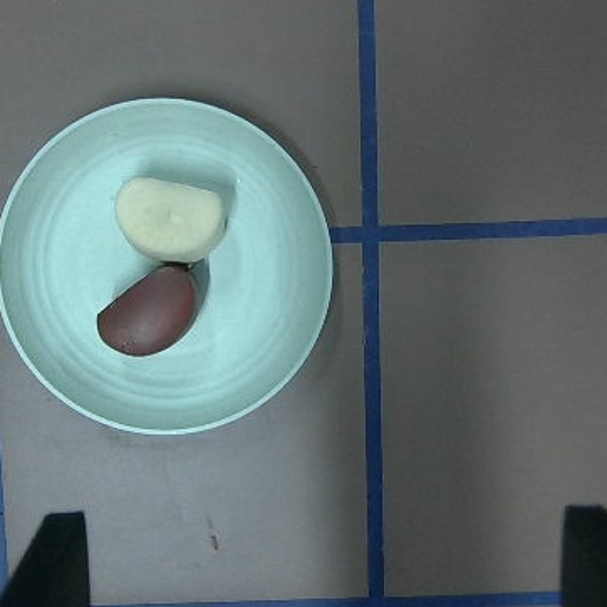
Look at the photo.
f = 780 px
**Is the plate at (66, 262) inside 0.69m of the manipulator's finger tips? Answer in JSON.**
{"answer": true}

